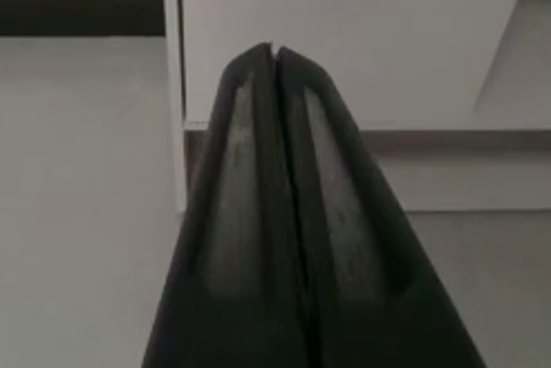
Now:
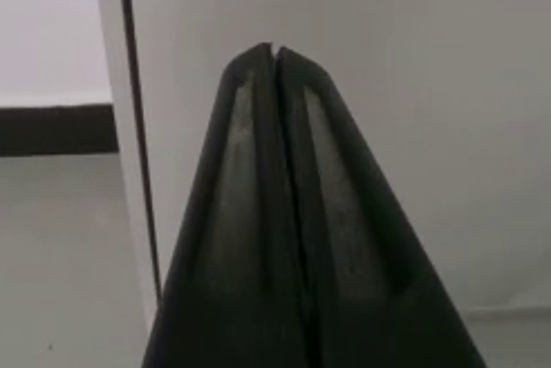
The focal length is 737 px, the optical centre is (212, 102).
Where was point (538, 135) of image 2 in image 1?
out of view
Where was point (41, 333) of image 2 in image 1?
[85, 165]
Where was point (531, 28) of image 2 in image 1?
out of view
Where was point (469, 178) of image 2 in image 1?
out of view
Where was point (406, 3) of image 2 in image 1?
out of view
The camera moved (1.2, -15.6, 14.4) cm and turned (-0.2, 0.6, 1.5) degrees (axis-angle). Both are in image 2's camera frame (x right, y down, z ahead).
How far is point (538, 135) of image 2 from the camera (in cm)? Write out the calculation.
Match in image 1: out of view, so can't triangulate
Estimated depth ~ 40.3 cm
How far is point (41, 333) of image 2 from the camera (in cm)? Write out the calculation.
Match in image 1: (85, 165)
Lens distortion: small
Without the rotation = (85, 165) rotated by (0.2, -0.6, -1.5) degrees = (79, 166)
Disparity in y = 166 - 333 = -167 px
Pixels from centre = 166 - 102 = 64 px
Depth = (focal length * move down - pixels from centre * move ahead) / disparity = (737 * (-15.6) - 64 * 14.4) / (-167) = (-11497.2 - 921.6) / (-167) = -12418.8 / (-167) = 74.4 cm
